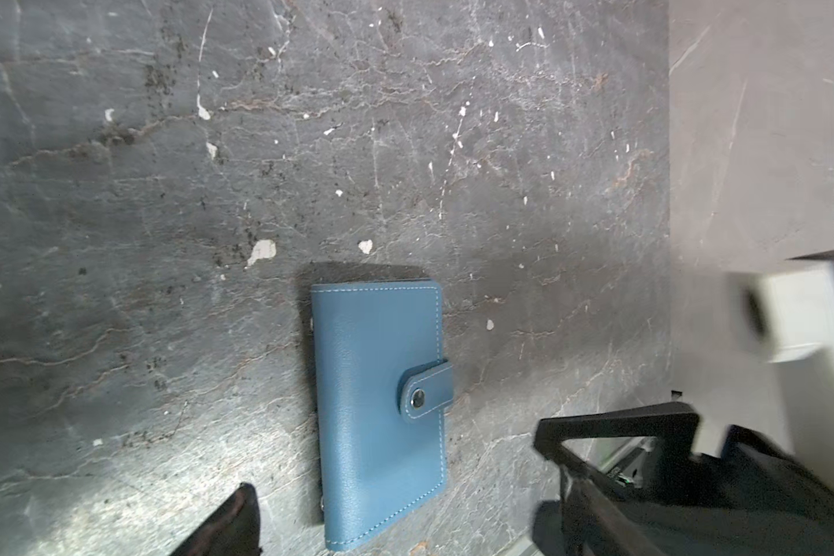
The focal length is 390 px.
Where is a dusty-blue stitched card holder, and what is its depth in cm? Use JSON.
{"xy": [383, 367], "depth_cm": 17.9}
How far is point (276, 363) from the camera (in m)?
0.159
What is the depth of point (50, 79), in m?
0.114
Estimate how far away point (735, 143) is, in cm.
57.1
